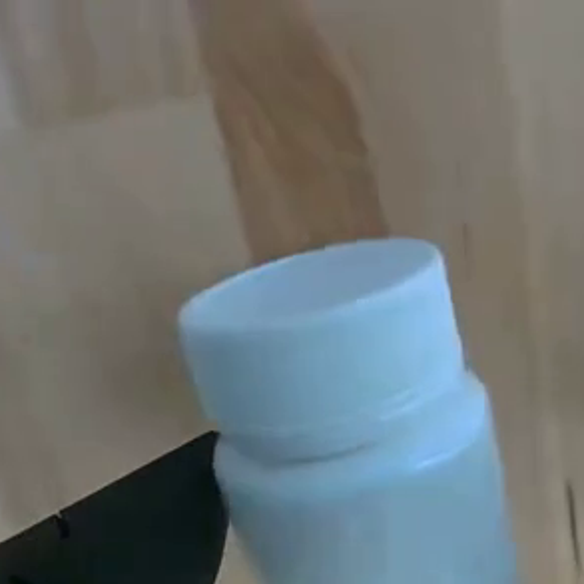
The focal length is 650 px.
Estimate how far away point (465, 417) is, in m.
0.09
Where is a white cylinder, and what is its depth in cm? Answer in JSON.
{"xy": [341, 395], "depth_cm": 7.9}
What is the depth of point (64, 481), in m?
0.14
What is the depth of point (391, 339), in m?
0.08
